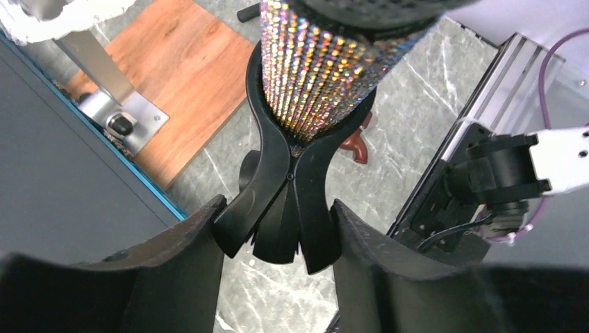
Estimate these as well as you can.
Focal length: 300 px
How far away from the viewer does the surface at (193, 141) sit? Tell me briefly. -> 43.4 centimetres from the camera.
Next: the surface at (327, 117) or the surface at (478, 18), which is closer to the camera? Tell me briefly. -> The surface at (327, 117), it seems.
Is it the surface at (391, 220) or the surface at (90, 109) that's farther from the camera? Tell me briefly. -> That's the surface at (391, 220).
Check whether the distance from the camera to the surface at (207, 175) is below 60 centimetres. (yes/no) -> Yes
Depth estimate for the surface at (58, 272), please. Tell me briefly. -> 4.2 centimetres from the camera.
What's the spatial distance between the surface at (207, 175) and the surface at (391, 220)? Tell me briefly. -> About 27.6 centimetres.
